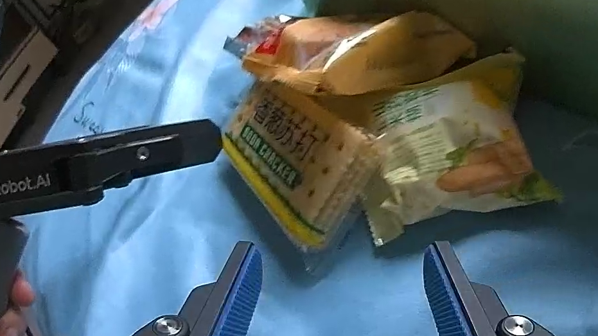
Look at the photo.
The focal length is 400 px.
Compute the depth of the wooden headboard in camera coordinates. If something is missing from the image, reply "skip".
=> skip
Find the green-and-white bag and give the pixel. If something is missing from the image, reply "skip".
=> [449, 146]
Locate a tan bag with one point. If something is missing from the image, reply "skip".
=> [366, 51]
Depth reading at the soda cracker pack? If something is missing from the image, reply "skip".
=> approx. 6.8 in
